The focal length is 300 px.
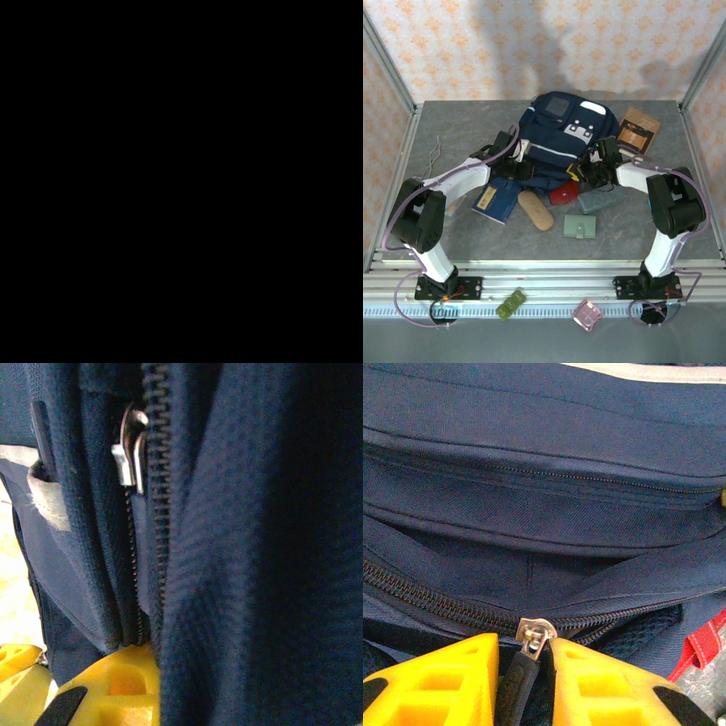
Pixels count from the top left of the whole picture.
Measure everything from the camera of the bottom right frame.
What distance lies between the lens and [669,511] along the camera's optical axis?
14.7 centimetres

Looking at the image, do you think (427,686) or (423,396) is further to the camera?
(423,396)

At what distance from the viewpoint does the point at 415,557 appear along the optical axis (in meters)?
0.11

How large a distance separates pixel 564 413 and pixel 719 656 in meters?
0.20

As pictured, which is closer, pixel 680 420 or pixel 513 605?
pixel 513 605

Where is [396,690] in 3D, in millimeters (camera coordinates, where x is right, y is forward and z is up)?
(-32, 61, -32)

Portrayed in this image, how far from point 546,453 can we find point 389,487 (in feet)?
0.22

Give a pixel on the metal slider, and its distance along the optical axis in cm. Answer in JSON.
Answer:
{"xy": [537, 633], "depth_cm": 9.3}

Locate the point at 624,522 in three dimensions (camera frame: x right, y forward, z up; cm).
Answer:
(3.6, 13.9, 1.0)

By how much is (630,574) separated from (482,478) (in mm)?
71

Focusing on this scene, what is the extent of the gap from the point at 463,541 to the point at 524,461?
0.04m

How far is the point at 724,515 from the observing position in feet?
0.53

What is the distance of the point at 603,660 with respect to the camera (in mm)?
77

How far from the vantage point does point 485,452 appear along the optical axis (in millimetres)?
112

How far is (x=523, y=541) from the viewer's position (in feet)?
0.42

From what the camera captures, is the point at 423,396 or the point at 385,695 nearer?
the point at 385,695

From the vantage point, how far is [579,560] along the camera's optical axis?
14.1 centimetres

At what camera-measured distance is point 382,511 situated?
0.12 metres
